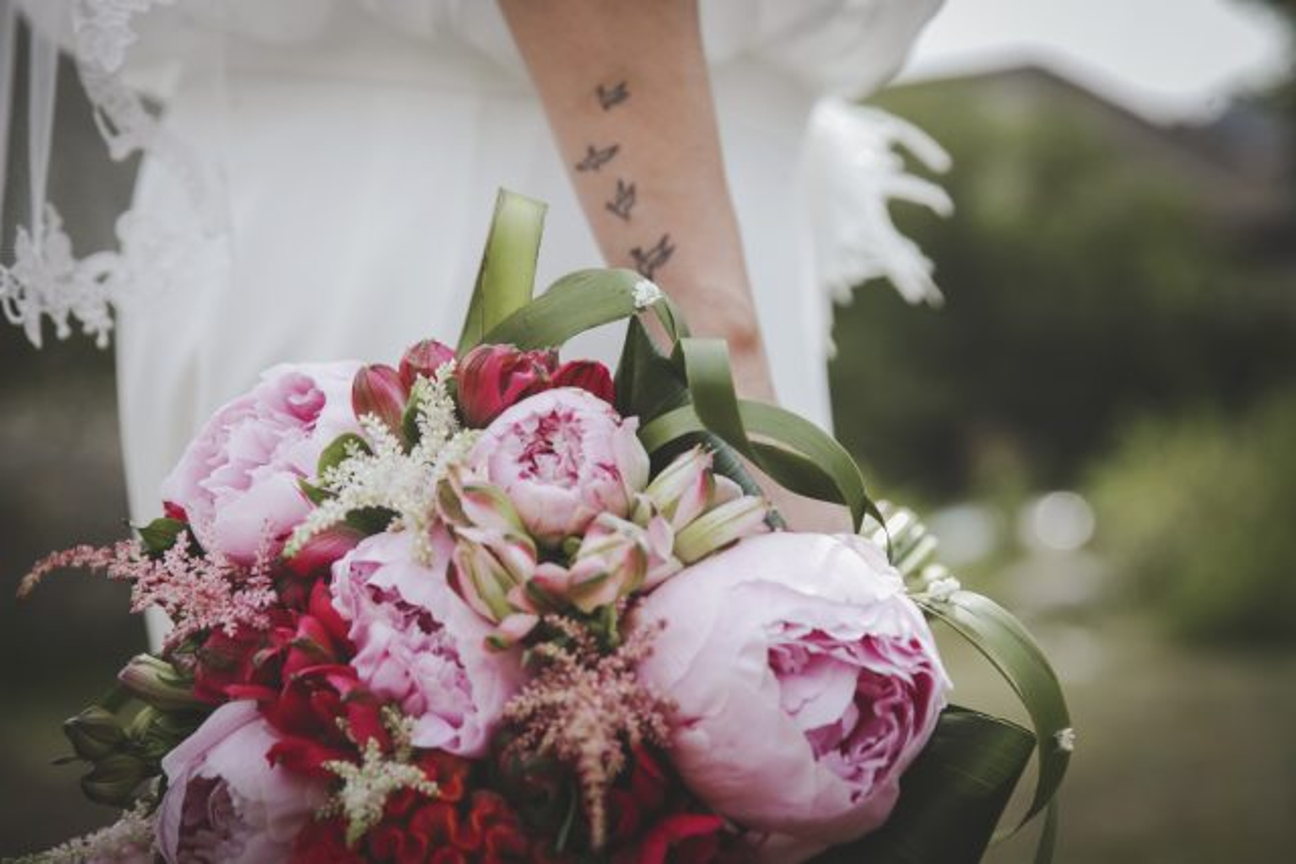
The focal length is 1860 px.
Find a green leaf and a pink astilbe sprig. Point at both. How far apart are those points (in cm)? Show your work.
Green leaf: pixel (1019, 678), depth ≈ 66.3 cm
Pink astilbe sprig: pixel (177, 585), depth ≈ 65.0 cm
Offset in the image plane ≈ 29.9 cm
Depth offset = 66.3 - 65.0 = 1.3 cm
Distance = √(offset in the image plane² + depth offset²) = √(29.9² + 1.3²) = 29.9 cm
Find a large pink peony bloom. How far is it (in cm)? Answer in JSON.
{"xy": [424, 644], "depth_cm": 62.0}
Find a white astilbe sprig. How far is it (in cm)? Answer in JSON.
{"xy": [395, 468], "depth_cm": 63.4}
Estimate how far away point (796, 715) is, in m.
0.60
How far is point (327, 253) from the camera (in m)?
0.87
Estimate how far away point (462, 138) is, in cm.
86.7
